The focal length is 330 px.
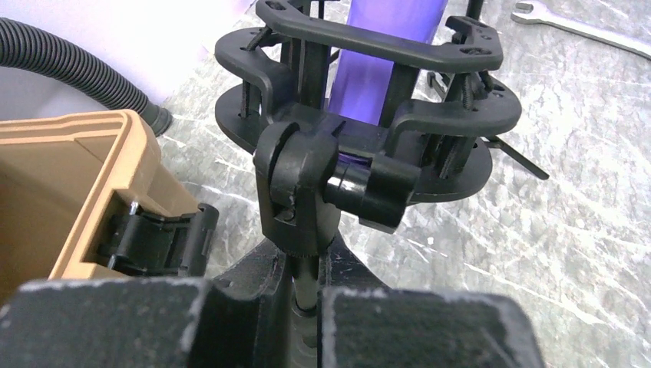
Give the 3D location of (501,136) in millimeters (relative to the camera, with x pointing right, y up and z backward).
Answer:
(205, 58, -381)

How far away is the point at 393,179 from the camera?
7.6cm

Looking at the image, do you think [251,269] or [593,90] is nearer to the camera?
[251,269]

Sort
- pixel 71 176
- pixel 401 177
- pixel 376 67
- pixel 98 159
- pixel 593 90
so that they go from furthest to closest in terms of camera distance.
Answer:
pixel 593 90 > pixel 71 176 > pixel 98 159 > pixel 376 67 > pixel 401 177

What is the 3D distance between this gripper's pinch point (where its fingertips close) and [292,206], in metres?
0.069

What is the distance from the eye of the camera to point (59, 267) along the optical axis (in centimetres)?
19.1

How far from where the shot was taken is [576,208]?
0.325 meters

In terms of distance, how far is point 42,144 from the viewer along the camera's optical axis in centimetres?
27.6

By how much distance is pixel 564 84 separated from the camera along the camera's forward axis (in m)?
0.399

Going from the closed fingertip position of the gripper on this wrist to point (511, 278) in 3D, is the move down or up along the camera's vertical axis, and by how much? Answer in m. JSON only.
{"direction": "down", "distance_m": 0.069}

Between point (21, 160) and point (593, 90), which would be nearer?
point (21, 160)

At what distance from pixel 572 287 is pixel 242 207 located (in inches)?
13.54

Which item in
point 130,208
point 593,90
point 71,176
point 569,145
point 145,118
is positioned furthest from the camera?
point 145,118

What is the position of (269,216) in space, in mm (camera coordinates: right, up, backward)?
(-14, -8, -87)

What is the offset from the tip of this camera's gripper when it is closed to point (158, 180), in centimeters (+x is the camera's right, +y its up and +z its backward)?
(-13.1, 2.2, -12.3)

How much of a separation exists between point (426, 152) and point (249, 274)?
66mm

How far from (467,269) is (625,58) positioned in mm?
341

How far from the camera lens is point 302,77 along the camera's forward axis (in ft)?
0.359

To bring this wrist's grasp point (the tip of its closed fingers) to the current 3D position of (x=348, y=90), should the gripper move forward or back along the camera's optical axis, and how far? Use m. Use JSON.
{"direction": "back", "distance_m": 0.029}

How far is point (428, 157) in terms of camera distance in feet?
0.358

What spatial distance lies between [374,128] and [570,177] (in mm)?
341

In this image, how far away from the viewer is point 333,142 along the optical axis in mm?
81

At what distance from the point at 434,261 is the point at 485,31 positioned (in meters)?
0.249

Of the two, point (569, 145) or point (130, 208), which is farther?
point (569, 145)

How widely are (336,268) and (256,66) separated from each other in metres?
0.065

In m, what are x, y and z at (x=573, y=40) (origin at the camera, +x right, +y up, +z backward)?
(0.327, 0.192, -0.431)

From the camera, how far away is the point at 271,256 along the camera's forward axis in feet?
0.318
